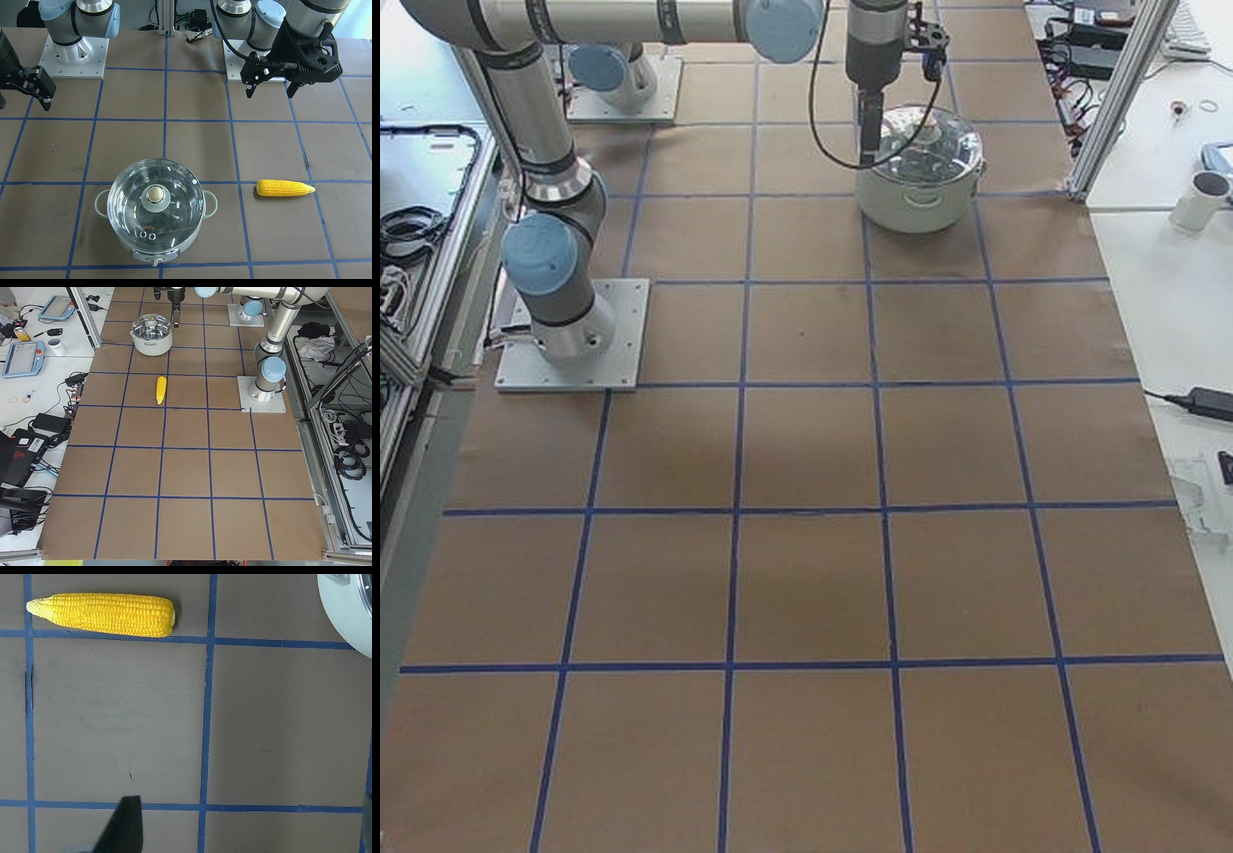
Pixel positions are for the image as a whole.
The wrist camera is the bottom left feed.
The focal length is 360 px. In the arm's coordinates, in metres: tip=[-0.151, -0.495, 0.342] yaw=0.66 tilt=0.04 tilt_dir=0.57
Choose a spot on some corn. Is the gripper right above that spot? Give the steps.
Corn: pixel (105, 615)
Going straight down, the gripper lands at: (219, 686)
Gap right in the picture ≈ -0.139 m
Gap up in the picture ≈ 0.097 m
Picture right, in the arm's axes = (cos(yaw), sin(yaw)) = (cos(0.66), sin(0.66)) = (0.790, 0.613)
Picture up, in the arm's axes = (-sin(yaw), cos(yaw)) = (-0.613, 0.790)
Move = gap right * picture right + gap up * picture up = -0.139 * (0.790, 0.613) + 0.097 * (-0.613, 0.790) = (-0.169, -0.009) m
Goal = tip + move = (-0.151, -0.495) + (-0.169, -0.009) = (-0.320, -0.504) m
Distance to move = sqrt((-0.169)^2 + (-0.009)^2) = 0.169 m
Lined up (within 0.02 m)? 0.169 >= 0.02, so no
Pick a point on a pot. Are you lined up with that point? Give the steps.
Pot: pixel (345, 600)
Going straight down, the gripper lands at: (219, 686)
Gap right in the picture ≈ 0.133 m
Gap up in the picture ≈ 0.107 m
Picture right, in the arm's axes = (cos(yaw), sin(yaw)) = (cos(0.66), sin(0.66)) = (0.790, 0.613)
Picture up, in the arm's axes = (-sin(yaw), cos(yaw)) = (-0.613, 0.790)
Move = gap right * picture right + gap up * picture up = 0.133 * (0.790, 0.613) + 0.107 * (-0.613, 0.790) = (0.039, 0.166) m
Goal = tip + move = (-0.151, -0.495) + (0.039, 0.166) = (-0.112, -0.329) m
Distance to move = sqrt(0.039^2 + 0.166^2) = 0.171 m
Lined up (within 0.02 m)? 0.171 >= 0.02, so no
